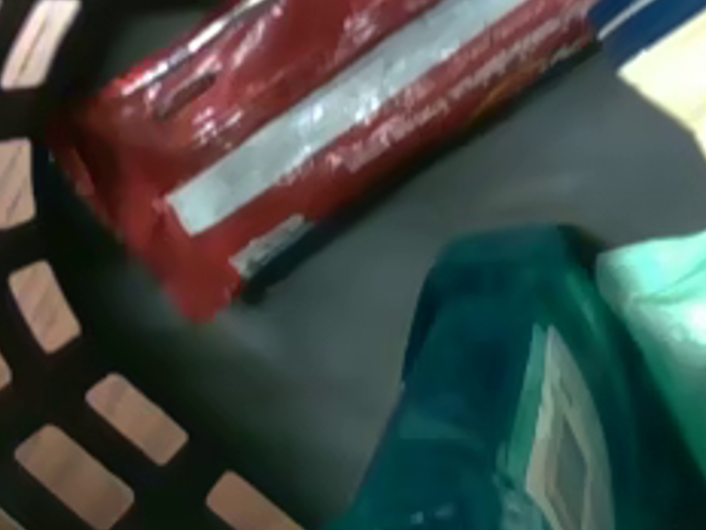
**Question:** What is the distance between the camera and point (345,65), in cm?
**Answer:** 17.6

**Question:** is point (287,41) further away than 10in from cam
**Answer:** no

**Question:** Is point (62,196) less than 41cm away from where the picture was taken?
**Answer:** yes

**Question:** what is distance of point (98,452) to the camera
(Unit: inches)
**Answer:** 7.2

